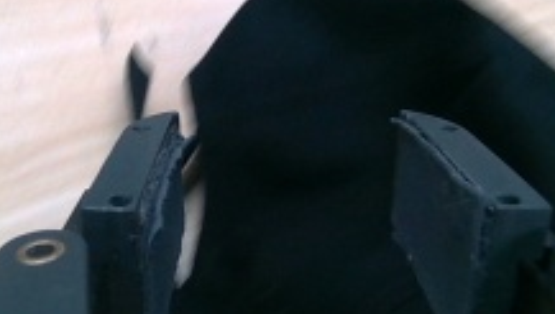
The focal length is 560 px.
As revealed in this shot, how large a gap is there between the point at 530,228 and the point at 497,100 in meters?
0.166

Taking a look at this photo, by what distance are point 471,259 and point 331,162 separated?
0.457 ft

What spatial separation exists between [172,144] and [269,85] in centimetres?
13.8

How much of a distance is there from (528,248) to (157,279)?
0.051 m

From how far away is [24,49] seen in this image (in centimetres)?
25.2

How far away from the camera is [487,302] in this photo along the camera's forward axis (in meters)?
0.079

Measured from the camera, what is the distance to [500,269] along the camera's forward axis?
7.7 centimetres

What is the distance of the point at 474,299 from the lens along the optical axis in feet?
0.260

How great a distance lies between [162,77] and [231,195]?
7.1 cm

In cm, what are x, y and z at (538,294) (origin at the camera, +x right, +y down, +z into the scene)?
(3.2, 1.7, 7.3)

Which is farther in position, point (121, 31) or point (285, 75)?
point (121, 31)

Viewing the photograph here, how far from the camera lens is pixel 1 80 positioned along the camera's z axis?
24.0 centimetres

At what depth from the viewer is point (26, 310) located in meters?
0.057

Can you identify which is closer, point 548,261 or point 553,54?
point 548,261

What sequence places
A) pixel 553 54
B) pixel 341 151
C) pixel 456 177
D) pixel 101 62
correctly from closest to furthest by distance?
1. pixel 456 177
2. pixel 341 151
3. pixel 101 62
4. pixel 553 54

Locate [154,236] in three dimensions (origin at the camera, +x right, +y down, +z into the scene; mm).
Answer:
(-18, 11, 78)

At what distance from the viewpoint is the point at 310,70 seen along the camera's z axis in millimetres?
233

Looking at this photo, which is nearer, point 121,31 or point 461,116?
point 461,116

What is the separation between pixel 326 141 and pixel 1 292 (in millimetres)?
170

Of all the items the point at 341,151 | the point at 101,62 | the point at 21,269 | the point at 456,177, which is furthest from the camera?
the point at 101,62

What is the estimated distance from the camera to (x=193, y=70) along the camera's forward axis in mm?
246

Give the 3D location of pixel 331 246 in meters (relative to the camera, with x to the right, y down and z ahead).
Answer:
(0.018, 0.031, 0.201)

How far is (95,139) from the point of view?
0.228 metres
